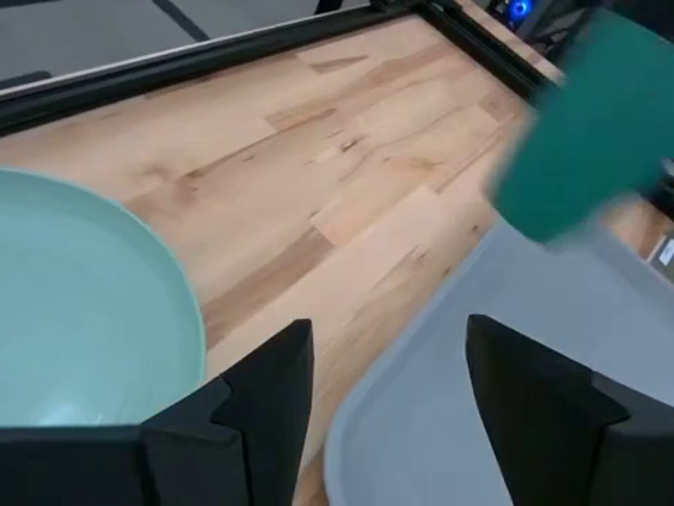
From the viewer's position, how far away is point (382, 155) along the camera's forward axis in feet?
1.634

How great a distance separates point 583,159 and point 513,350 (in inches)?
6.39

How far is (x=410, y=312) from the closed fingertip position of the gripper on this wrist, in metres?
0.286

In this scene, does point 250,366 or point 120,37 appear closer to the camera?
point 250,366

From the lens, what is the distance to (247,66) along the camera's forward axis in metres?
0.502

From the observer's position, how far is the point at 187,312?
0.294 m

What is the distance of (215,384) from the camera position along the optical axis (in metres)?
0.072

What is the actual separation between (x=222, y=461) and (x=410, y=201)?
0.436 metres

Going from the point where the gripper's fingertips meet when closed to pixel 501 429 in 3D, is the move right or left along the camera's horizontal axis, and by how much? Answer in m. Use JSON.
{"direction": "right", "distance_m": 0.019}

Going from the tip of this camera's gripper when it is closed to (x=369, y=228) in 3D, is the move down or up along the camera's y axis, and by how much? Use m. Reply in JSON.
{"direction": "up", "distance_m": 0.043}

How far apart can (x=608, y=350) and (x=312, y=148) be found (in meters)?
0.361

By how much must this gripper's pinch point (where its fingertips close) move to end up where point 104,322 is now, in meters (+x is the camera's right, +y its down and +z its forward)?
(-0.162, 0.025, 0.186)

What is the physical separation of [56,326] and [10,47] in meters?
1.797

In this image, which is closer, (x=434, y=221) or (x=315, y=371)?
(x=315, y=371)

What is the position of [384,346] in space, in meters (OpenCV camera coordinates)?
(0.038, 0.074, 0.360)

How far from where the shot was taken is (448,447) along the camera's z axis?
326 mm

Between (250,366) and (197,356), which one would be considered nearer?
(250,366)

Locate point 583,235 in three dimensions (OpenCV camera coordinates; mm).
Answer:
(299, -21, 542)

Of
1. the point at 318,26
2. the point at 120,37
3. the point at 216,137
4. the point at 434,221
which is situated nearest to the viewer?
the point at 216,137

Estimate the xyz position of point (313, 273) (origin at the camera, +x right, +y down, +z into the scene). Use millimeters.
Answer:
(-19, 17, 377)

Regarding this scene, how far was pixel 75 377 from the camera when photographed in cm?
27.1

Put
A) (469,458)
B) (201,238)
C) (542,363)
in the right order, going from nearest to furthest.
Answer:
(542,363) < (469,458) < (201,238)

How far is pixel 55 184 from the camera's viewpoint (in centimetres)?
30.6

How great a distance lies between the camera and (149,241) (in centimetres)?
30.9

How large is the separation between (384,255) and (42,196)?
266 millimetres

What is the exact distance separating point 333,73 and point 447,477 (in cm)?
45.2

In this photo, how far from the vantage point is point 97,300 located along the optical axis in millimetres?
302
